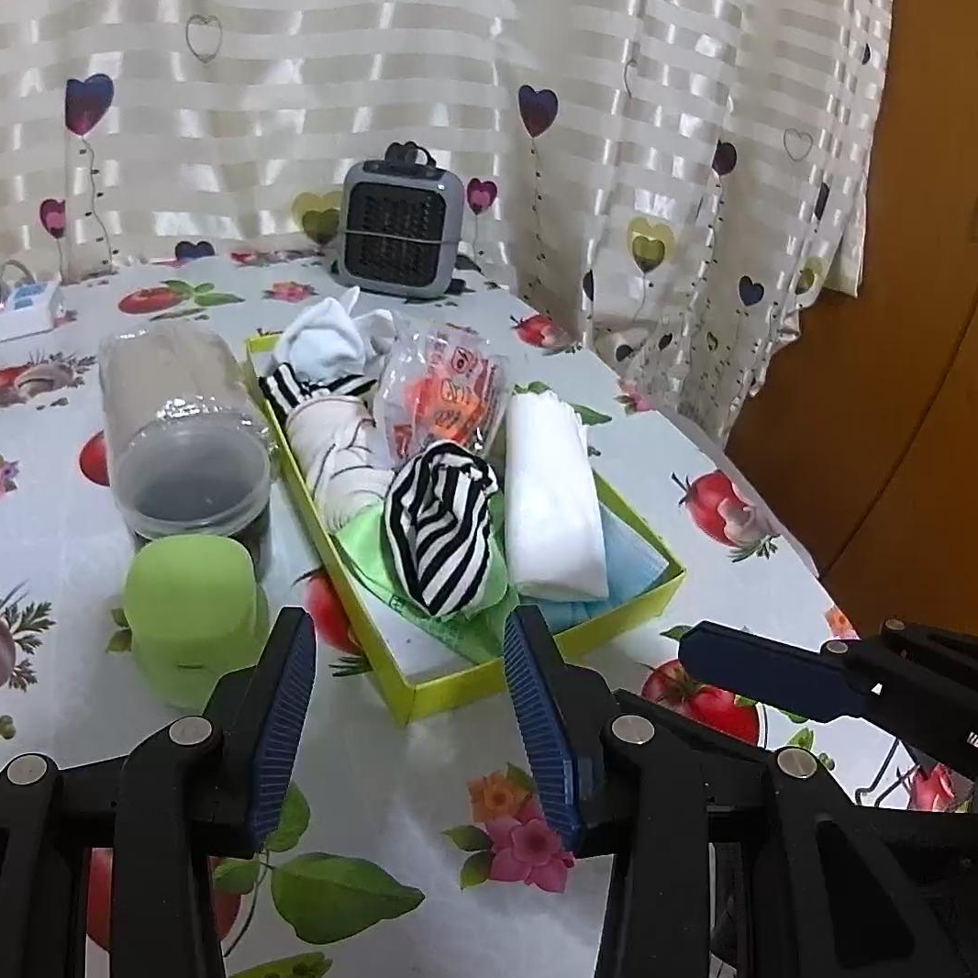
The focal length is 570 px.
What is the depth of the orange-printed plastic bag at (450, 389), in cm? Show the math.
True size ~ 7.1 cm
Edge pixels: (372, 403), (507, 379)
Apparent size = sqrt((507 - 372)**2 + (403 - 379)**2) = 137 px
Distance from the camera = focal length * true size / apparent size = 570 * 7.1 / 137 = 29.5 cm
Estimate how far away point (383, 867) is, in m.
0.17
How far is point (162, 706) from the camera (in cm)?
20.4
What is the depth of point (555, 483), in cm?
25.2
